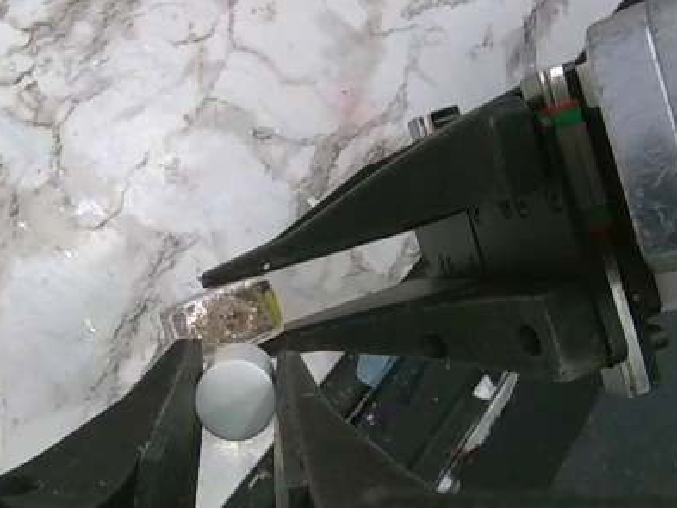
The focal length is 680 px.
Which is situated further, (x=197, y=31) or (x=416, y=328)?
(x=197, y=31)

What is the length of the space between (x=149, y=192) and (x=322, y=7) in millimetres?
180

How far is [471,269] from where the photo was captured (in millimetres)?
214

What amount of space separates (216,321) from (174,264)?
16.9 cm

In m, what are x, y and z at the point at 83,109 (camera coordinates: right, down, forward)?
(-0.140, -0.080, 0.360)

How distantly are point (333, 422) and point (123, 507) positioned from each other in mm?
40

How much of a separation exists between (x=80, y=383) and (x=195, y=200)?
0.118m

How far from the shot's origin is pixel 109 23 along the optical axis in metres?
0.381

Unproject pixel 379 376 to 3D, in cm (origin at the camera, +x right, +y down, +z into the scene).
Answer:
(2.4, 7.3, 40.2)

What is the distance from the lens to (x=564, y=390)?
45.2 centimetres

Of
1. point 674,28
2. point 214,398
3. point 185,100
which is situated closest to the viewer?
point 674,28

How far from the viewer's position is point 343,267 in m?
0.406

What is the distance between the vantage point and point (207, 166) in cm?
38.4

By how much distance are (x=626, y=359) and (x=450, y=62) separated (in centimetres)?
36.2

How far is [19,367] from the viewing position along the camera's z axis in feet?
1.022

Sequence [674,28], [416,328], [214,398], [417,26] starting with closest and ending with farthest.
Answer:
1. [674,28]
2. [214,398]
3. [416,328]
4. [417,26]

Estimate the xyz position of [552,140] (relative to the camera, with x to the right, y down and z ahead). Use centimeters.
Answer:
(4.7, -2.5, 15.7)

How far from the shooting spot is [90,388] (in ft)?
1.062

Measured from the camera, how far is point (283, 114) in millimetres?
416

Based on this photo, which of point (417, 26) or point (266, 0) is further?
point (417, 26)

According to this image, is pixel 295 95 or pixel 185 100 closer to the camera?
pixel 185 100

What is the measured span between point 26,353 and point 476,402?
0.263m

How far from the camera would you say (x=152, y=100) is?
14.94 inches
